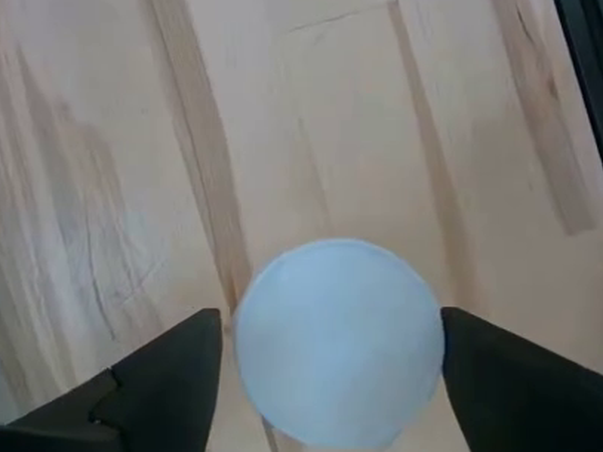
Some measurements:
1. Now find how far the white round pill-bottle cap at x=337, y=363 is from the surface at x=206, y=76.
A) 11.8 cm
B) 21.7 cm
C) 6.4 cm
A
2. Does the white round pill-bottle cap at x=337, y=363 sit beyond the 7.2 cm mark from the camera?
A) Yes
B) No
A
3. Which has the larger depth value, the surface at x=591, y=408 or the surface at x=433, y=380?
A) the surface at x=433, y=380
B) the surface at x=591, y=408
A
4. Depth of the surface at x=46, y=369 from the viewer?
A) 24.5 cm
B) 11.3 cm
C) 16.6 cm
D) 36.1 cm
C
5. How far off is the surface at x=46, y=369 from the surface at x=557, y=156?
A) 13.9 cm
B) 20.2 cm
B
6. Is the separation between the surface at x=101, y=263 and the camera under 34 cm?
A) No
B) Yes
B
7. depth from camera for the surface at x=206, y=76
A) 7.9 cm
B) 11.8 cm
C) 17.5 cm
C
